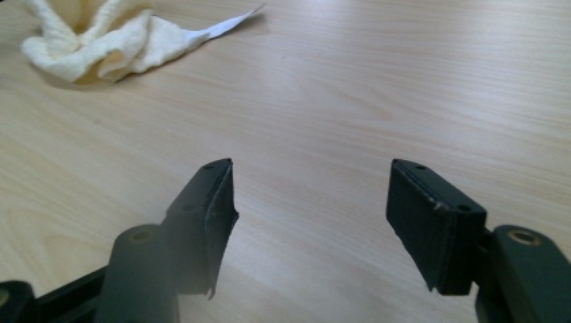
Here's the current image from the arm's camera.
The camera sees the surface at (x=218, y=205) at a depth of 0.082 metres.
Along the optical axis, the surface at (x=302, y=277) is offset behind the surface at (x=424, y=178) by 0.052 metres.
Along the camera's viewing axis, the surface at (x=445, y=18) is 0.269 metres out.
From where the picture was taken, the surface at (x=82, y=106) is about 0.243 metres away.
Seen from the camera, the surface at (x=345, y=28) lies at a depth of 0.276 metres.
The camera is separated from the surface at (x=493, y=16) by 0.261 metres.
